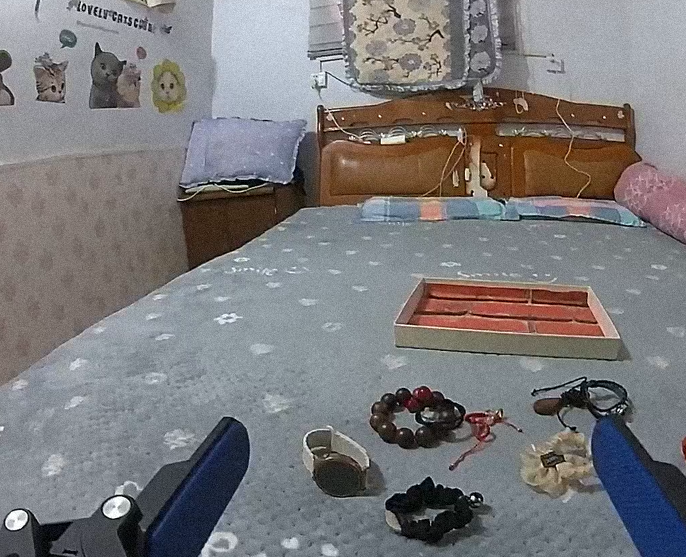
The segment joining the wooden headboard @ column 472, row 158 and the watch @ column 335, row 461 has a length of 2.0 m.
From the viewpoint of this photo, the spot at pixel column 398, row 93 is 2.2 m away.
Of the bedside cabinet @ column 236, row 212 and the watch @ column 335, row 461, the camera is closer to the watch.
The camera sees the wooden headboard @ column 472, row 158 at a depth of 2.0 m.
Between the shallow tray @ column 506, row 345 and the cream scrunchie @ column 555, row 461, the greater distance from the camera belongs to the shallow tray.
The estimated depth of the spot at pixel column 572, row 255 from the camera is 1.1 m.
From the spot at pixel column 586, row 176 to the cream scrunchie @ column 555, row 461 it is 2.0 m.
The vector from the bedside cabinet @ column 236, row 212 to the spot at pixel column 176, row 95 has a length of 0.8 m.
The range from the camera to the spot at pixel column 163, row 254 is 2.1 m.
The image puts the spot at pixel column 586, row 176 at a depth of 1.9 m.
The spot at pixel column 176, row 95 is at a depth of 2.1 m.
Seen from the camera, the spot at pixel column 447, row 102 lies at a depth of 2.1 m.
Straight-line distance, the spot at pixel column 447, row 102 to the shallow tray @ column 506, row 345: 1.9 m.
